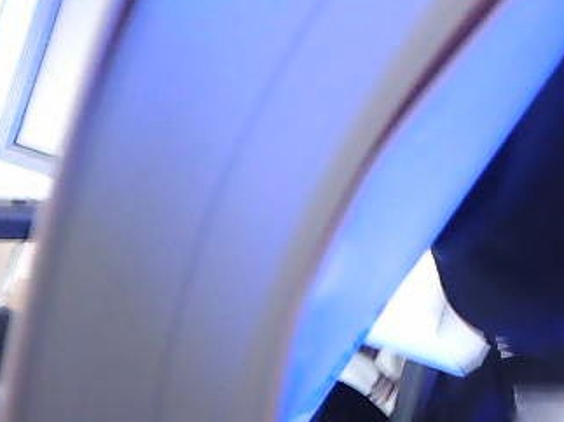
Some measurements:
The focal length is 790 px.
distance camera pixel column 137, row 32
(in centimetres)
about 6.6 centimetres
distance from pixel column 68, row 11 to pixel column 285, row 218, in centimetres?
about 61.5 centimetres
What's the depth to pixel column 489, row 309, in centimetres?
about 28.4 centimetres
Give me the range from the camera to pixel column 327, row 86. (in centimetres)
about 7.0 centimetres
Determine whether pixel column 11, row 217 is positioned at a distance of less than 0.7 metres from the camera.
yes
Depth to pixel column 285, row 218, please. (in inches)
about 2.8 inches
